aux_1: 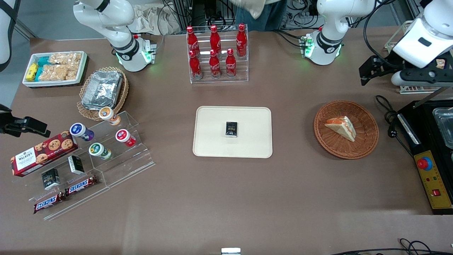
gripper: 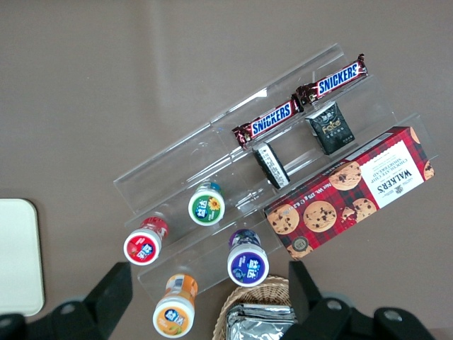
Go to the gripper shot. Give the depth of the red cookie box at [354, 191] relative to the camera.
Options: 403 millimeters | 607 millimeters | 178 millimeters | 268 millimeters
403 millimeters
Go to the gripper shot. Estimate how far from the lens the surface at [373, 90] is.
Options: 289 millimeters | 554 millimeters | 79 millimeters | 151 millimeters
554 millimeters
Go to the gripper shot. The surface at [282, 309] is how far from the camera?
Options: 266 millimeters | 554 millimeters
554 millimeters
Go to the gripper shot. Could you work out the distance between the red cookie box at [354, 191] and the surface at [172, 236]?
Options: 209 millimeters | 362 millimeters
362 millimeters
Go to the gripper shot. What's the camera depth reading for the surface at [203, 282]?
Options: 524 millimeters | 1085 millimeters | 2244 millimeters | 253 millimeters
524 millimeters
